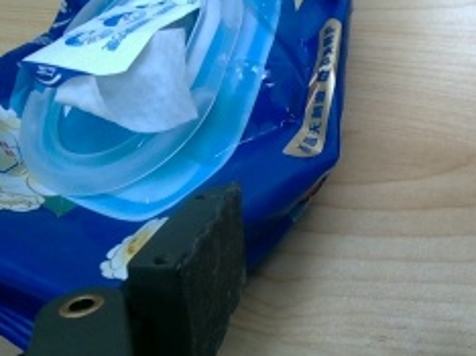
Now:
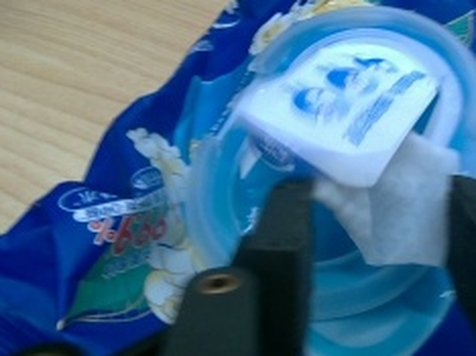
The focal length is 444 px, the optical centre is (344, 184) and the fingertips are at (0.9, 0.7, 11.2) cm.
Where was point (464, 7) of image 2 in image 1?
out of view
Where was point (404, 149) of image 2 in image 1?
[149, 43]
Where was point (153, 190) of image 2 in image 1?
out of view
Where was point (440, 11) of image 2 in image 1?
out of view
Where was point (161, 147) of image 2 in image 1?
out of view
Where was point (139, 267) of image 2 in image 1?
out of view
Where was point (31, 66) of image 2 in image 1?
out of view
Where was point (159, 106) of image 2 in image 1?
out of view
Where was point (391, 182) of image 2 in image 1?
[139, 67]
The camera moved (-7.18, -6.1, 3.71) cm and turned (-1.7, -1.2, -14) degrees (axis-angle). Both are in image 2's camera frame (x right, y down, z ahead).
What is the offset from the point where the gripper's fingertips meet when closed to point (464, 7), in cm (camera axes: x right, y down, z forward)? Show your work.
Match in image 1: out of view, so can't triangulate
Estimated depth ≈ 18.3 cm
Right of the camera = (x - centre x) · depth / focal length = (464 - 344) · 18.3 / 444 = 4.9 cm
Down from the camera = (y - centre y) · depth / focal length = (7 - 184) · 18.3 / 444 = -7.3 cm
Offset = (right, down, depth) - fingertips = (4.9, -7.3, 18.3) - (0.9, 0.7, 11.2) = (4.0, -8.0, 7.1) cm
If I closed now, would that point be between the fingertips? no
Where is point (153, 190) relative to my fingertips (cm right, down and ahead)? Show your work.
Match in image 1: out of view, so can't triangulate
Estimated depth ≈ 13.2 cm
Right of the camera = (x - centre x) · depth / focal length = (153 - 344) · 13.2 / 444 = -5.7 cm
Down from the camera = (y - centre y) · depth / focal length = (190 - 184) · 13.2 / 444 = 0.2 cm
Offset = (right, down, depth) - fingertips = (-5.7, 0.2, 13.2) - (0.9, 0.7, 11.2) = (-6.6, -0.5, 2.0) cm
If I closed now, would that point be between the fingertips? no
